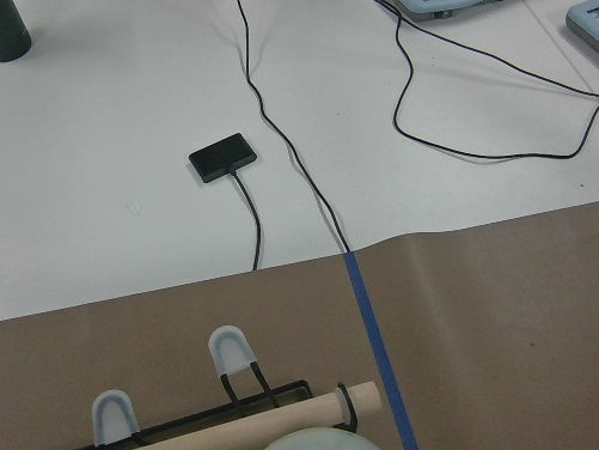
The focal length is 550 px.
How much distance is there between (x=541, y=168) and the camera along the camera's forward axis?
0.690m

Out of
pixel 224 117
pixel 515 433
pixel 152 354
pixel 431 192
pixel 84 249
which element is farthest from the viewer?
pixel 224 117

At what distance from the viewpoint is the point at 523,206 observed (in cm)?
66.0

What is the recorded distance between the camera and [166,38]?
0.828 metres

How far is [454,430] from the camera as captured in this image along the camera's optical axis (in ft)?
1.361

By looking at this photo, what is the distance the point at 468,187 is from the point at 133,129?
0.433 meters

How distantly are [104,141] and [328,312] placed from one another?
0.415 meters

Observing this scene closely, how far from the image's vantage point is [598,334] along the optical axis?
0.455 meters

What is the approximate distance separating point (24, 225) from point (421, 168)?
482 millimetres

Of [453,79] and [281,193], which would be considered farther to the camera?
[453,79]

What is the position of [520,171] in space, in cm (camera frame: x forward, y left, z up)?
(68.8, -26.9, 6.5)

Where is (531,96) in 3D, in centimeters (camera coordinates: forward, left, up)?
(75.4, -31.0, 17.2)

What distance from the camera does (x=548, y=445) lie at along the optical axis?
409 millimetres

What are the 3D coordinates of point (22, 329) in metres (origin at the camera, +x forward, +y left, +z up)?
(0.463, 0.235, -0.089)

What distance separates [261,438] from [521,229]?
0.354 m

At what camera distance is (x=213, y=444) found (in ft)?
0.793

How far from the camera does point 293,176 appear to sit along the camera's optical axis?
2.241ft

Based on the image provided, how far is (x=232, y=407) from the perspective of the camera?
16.64 inches

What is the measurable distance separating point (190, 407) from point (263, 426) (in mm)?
200

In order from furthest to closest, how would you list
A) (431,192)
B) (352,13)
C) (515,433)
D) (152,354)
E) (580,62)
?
(352,13) → (580,62) → (431,192) → (152,354) → (515,433)

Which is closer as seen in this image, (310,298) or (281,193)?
(310,298)

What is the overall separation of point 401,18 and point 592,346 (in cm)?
57.5

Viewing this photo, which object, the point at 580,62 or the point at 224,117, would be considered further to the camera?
the point at 580,62
